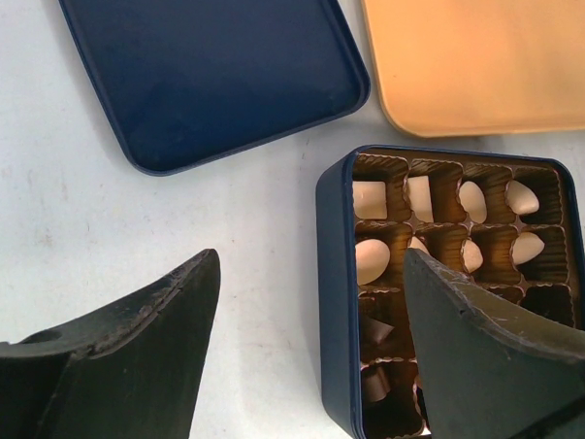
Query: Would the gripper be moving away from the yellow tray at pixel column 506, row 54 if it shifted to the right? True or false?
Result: False
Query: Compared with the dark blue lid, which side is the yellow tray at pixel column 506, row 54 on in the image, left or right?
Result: right
